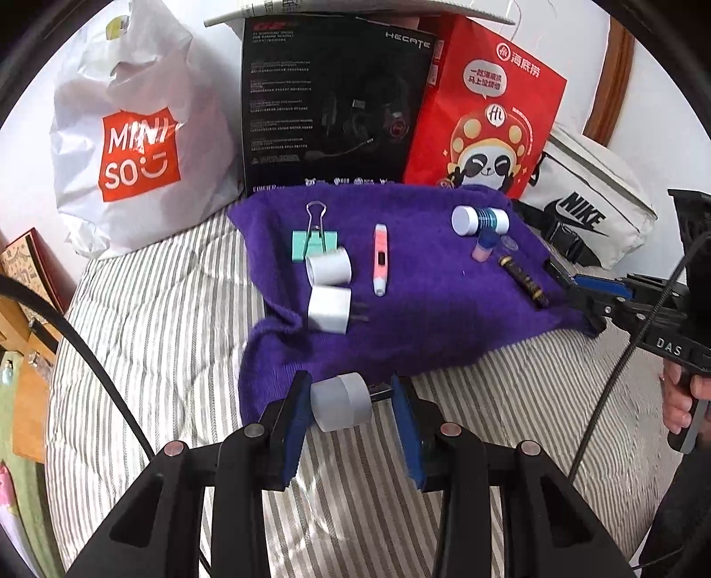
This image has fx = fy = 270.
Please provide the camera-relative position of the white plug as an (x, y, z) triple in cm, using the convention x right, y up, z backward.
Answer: (-1.4, 0.0, -18.6)
